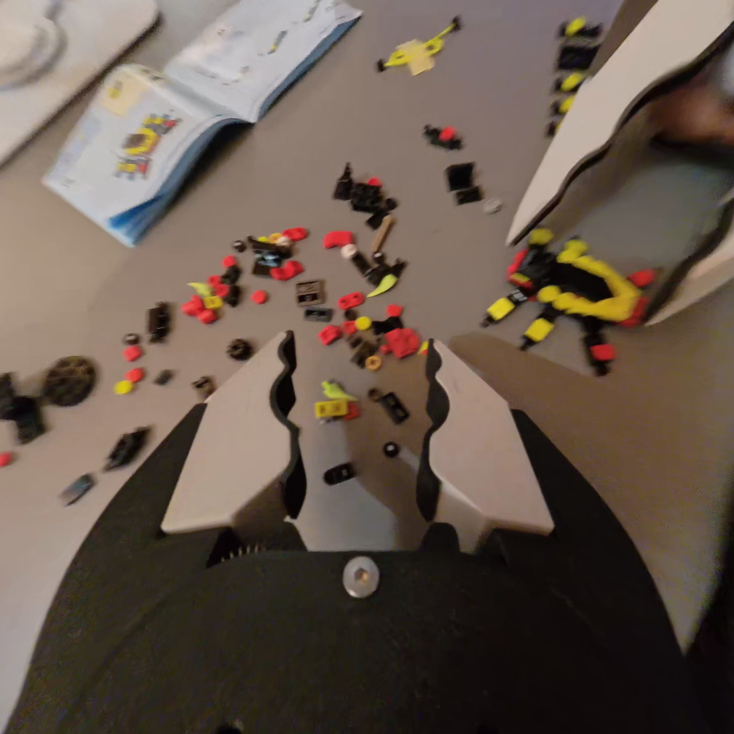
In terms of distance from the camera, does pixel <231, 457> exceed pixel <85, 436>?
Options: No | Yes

No

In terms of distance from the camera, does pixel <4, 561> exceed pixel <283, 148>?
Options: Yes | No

No

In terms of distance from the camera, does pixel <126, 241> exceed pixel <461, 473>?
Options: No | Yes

Yes

